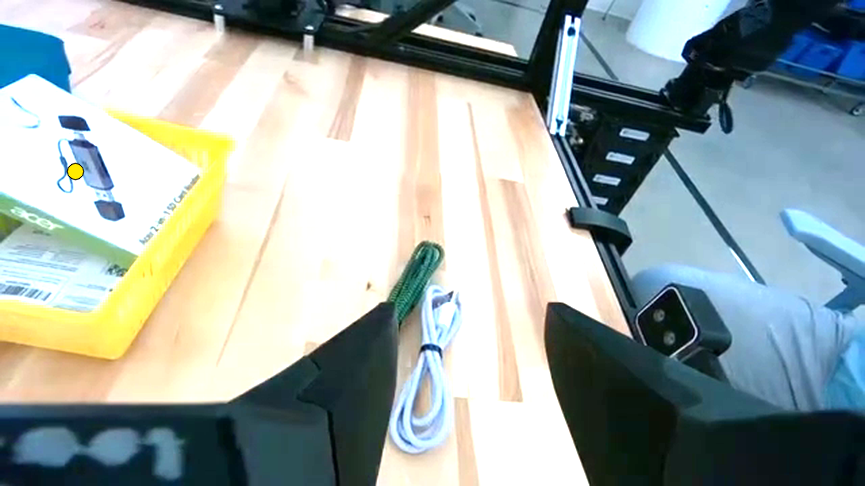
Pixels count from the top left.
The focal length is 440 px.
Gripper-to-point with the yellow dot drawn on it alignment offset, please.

Left by 20.7 cm, up by 1.4 cm

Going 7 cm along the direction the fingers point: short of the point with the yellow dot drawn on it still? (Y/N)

Y

